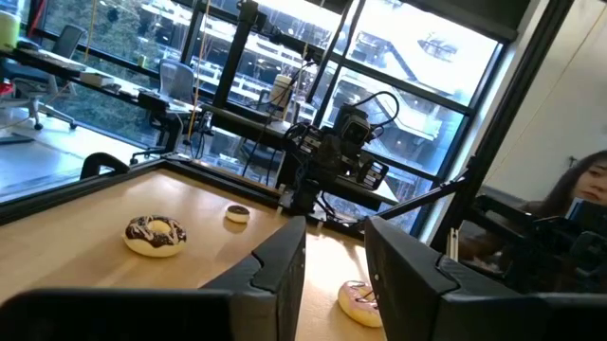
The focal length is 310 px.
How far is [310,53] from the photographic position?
128.6 cm

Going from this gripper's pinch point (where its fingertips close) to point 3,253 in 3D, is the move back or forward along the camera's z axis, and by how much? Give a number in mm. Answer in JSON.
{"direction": "forward", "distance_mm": 213}

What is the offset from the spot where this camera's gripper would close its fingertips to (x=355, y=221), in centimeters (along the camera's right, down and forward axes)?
(12.1, 10.9, 71.3)

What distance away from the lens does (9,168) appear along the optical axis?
215.1cm

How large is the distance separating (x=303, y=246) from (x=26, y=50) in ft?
8.775

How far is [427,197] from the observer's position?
75.2 cm

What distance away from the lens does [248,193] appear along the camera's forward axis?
0.773 m

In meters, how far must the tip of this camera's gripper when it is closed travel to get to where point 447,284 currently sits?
0.052

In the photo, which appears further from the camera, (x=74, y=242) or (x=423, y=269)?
(x=74, y=242)

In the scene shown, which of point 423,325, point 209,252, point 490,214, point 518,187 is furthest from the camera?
point 518,187

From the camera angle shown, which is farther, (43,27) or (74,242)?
(43,27)

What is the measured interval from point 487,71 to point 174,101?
304.2cm

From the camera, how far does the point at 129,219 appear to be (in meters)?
0.483

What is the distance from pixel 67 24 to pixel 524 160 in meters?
4.760

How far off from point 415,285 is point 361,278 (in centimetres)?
54.1

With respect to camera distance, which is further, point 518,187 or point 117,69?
point 117,69

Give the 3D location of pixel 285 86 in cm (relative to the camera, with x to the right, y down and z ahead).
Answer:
(-10.0, -42.6, 150.3)

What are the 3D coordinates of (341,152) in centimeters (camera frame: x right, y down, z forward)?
(7.2, -4.4, 62.2)

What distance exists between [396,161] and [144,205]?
3.240 m

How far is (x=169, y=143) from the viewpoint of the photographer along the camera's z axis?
7.073 feet

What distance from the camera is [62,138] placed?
2983mm

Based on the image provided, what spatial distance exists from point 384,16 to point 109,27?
2.905 m

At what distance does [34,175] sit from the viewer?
7.181ft

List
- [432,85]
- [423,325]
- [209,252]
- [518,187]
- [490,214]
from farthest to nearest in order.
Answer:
[432,85]
[518,187]
[490,214]
[209,252]
[423,325]

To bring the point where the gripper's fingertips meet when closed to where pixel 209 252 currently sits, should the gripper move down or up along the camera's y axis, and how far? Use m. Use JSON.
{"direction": "down", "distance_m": 0.104}

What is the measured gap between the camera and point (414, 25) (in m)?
3.131

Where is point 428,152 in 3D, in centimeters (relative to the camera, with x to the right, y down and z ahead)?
(136.9, -23.1, 344.3)
